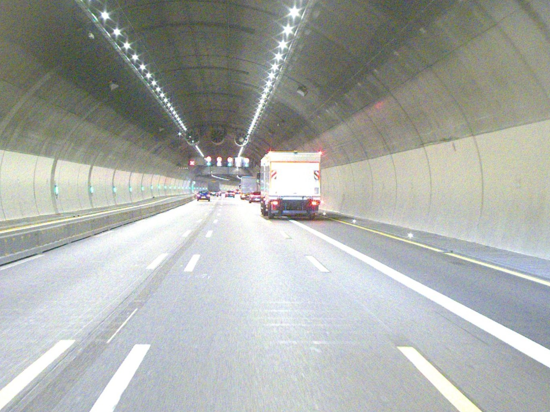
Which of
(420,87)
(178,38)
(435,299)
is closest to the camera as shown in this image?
(435,299)

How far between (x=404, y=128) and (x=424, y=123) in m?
4.86

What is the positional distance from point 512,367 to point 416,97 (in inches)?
1368

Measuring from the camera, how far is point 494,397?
10.2m

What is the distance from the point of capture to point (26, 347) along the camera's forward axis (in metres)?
13.0

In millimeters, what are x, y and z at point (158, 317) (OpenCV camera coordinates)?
(-1374, 1320, 16184)

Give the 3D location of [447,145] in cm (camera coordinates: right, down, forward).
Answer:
(572, -201, 4557)

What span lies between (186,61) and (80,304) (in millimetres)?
53315

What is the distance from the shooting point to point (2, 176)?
5549cm

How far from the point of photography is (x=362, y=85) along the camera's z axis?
55.6 meters

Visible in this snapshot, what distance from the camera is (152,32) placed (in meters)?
56.0

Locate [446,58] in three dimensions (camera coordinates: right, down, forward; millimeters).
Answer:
(4590, -3919, 36743)

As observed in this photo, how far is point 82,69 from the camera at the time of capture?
188 feet

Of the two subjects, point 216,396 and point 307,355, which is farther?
point 307,355

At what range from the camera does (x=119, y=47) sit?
57.1 metres

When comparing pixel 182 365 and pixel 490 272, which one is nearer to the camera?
pixel 182 365

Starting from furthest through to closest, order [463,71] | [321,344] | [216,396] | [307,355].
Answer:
1. [463,71]
2. [321,344]
3. [307,355]
4. [216,396]

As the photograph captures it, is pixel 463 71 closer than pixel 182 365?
No

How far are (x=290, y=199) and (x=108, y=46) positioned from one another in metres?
15.1

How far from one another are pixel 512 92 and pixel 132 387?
2330 centimetres

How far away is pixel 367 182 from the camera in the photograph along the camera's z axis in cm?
7770

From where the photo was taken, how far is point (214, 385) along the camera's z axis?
35.0 feet

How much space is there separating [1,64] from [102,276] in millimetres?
22721
